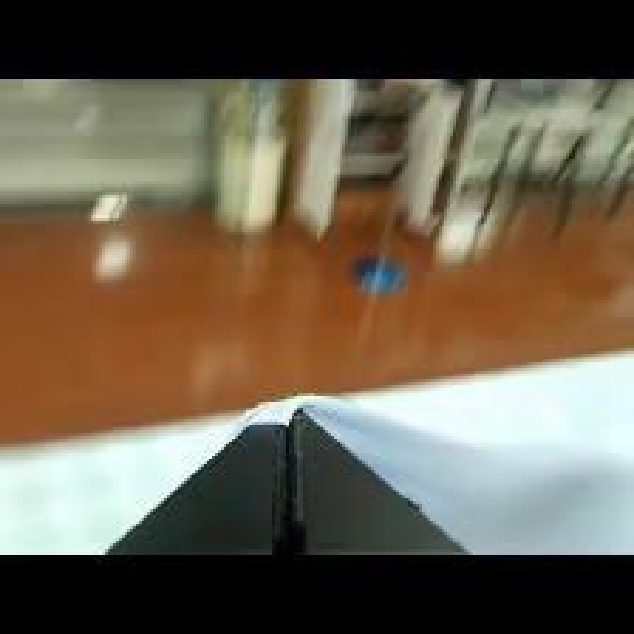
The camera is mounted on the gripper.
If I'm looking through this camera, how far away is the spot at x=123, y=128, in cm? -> Roughly 144.8 cm from the viewpoint.
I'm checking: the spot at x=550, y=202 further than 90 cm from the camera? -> Yes
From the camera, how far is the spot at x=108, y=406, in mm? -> 1009 mm.
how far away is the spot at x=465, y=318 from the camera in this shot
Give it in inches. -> The depth is 52.5 in.
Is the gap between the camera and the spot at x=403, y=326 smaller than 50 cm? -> No
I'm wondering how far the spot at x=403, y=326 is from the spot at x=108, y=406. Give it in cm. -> They're about 56.4 cm apart.
